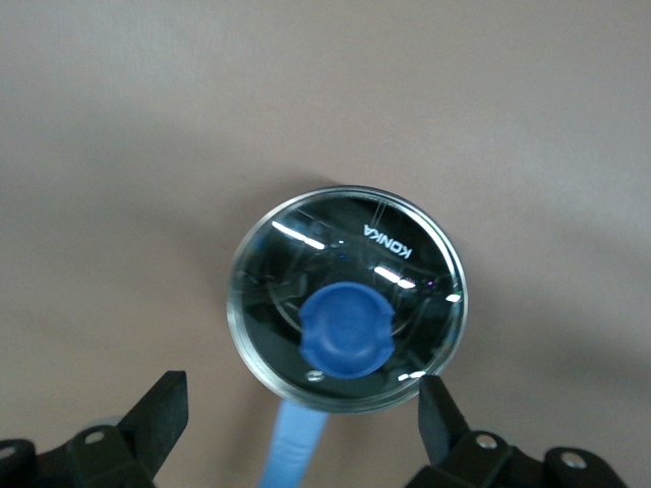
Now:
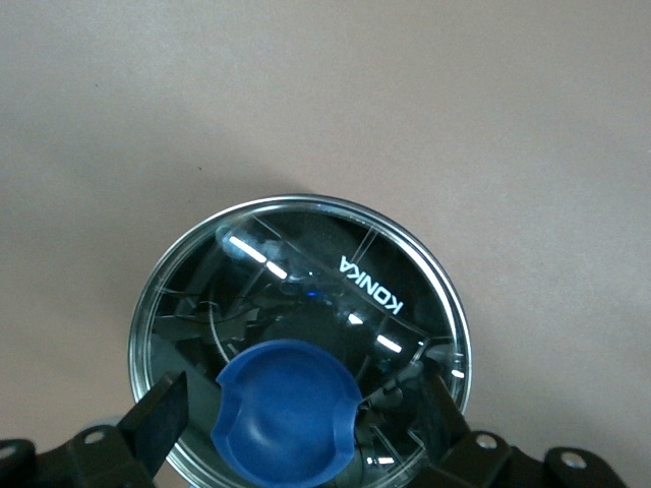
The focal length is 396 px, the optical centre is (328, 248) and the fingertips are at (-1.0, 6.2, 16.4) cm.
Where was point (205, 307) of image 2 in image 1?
[264, 280]
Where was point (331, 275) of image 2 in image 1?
[356, 240]
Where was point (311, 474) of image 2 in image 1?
[368, 365]
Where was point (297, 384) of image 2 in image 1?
[351, 310]
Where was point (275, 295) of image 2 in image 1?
[320, 261]
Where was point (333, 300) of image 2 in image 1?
[363, 256]
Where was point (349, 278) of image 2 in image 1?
[371, 239]
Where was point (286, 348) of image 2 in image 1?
[342, 287]
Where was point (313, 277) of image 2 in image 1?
[344, 243]
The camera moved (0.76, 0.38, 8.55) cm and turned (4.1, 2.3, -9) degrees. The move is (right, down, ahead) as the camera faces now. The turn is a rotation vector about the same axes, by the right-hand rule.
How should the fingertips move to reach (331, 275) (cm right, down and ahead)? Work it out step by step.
In image 1: (356, 240)
Lens distortion: small
Corrected for the turn = (356, 240) rotated by (-4.1, -2.3, 9) degrees = (339, 271)
Disparity in x = 339 - 331 = 8 px, too small to triangulate
Depth: about 20.1 cm
Right of the camera = (x - centre x) * depth / focal length = (331 - 328) * 20.1 / 396 = 0.2 cm
Down from the camera = (y - centre y) * depth / focal length = (275 - 248) * 20.1 / 396 = 1.4 cm
From the fingertips = (right, down, depth) - fingertips = (0.2, 1.4, 20.1) - (-1.0, 6.2, 16.4) = (1.2, -4.8, 3.7) cm
Would closing now pinch that exact spot? no
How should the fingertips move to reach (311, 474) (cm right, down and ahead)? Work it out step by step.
In image 1: (368, 365)
Lens distortion: small
Corrected for the turn = (368, 365) rotated by (-4.1, -2.3, 9) degrees = (331, 400)
Disparity in y = 400 - 474 = -74 px
Pixels from centre = 400 - 248 = 152 px
Depth = (focal length * move down - pixels from centre * move ahead) / disparity = (396 * 0.38 - 152 * 8.55) / (-74) = (150.48 - 1299.6) / (-74) = -1149.12 / (-74) = 15.5 cm
Right of the camera = (x - centre x) * depth / focal length = (311 - 328) * 15.5 / 396 = -0.7 cm
Down from the camera = (y - centre y) * depth / focal length = (474 - 248) * 15.5 / 396 = 8.8 cm
From the fingertips = (right, down, depth) - fingertips = (-0.7, 8.8, 15.5) - (-1.0, 6.2, 16.4) = (0.3, 2.6, -0.9) cm
Would closing now pinch that exact spot? no
